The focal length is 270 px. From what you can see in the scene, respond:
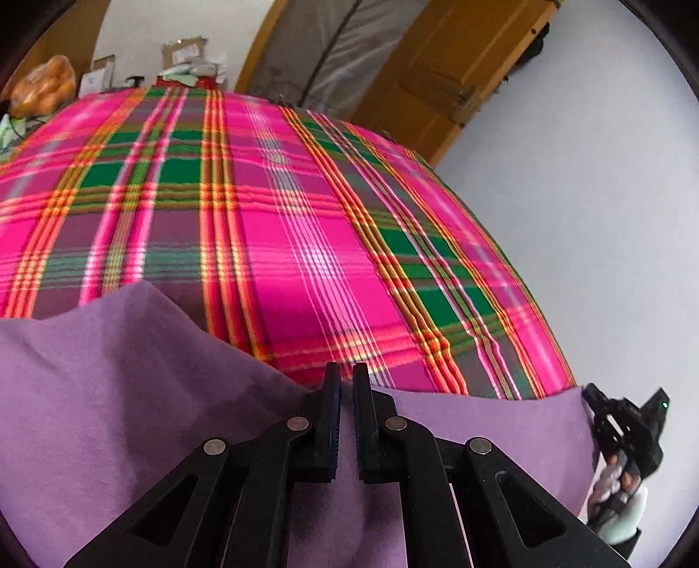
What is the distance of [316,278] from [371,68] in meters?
1.93

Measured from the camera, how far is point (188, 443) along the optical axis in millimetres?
79

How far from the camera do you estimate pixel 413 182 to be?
1.303 ft

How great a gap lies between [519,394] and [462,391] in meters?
0.09

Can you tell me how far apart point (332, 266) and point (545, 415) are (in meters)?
0.24

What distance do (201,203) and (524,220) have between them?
1055 millimetres

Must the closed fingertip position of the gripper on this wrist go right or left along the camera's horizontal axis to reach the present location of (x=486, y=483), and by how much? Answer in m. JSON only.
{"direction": "right", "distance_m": 0.035}

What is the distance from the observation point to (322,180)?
259 millimetres

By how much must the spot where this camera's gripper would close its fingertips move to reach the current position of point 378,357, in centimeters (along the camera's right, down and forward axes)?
(1.9, 0.0, 3.0)

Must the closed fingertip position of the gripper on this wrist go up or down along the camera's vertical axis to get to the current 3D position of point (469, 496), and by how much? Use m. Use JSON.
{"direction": "down", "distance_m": 0.018}

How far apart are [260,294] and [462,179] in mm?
1230

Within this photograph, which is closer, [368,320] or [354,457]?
[354,457]

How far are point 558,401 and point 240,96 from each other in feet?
2.11

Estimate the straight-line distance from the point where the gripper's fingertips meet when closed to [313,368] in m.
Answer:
0.02

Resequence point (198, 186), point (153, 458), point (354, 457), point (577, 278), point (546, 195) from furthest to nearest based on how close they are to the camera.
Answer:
point (546, 195) > point (577, 278) > point (198, 186) > point (354, 457) > point (153, 458)

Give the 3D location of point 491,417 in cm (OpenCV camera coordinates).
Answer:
(9.7, 8.0, 15.2)

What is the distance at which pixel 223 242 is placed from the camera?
0.16m

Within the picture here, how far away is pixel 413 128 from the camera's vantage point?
1019 millimetres

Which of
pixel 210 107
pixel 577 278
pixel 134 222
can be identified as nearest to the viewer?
pixel 134 222

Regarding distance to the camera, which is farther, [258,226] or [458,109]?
[458,109]

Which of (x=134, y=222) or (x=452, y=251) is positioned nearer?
(x=134, y=222)

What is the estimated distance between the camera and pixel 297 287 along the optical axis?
0.536 feet

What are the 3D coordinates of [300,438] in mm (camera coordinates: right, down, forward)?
(-14, 41, 71)

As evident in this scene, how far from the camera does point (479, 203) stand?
1014 mm

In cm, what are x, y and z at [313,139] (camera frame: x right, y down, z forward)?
(-4.8, -22.7, 33.0)

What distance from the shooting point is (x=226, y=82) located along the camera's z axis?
3.106 feet

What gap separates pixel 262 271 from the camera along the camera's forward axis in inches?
6.21
